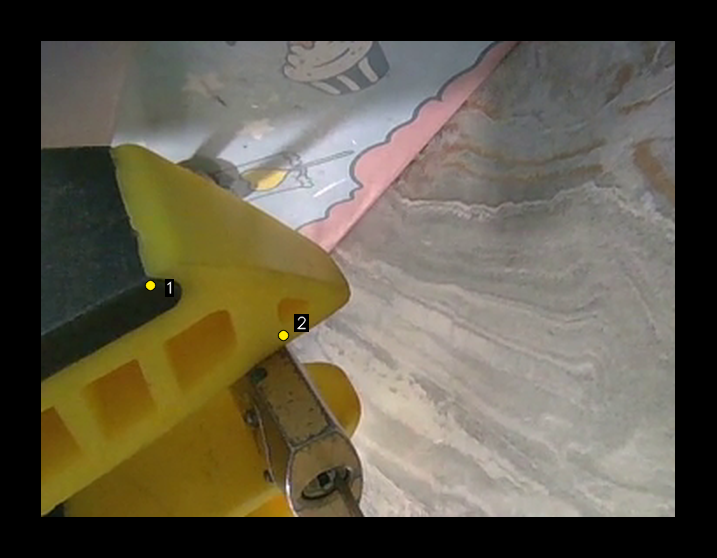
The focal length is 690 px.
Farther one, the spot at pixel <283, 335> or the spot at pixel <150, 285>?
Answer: The spot at pixel <283, 335>, by depth.
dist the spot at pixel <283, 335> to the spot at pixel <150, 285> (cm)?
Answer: They're about 2.5 cm apart.
